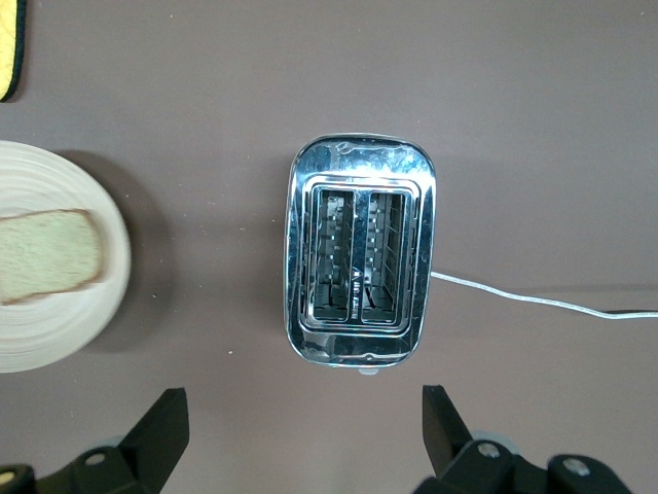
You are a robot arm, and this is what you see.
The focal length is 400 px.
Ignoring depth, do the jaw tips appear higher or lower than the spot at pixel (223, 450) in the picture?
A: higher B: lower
A
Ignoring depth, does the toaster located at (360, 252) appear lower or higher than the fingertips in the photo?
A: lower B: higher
B
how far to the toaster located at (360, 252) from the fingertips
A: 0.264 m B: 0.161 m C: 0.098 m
A
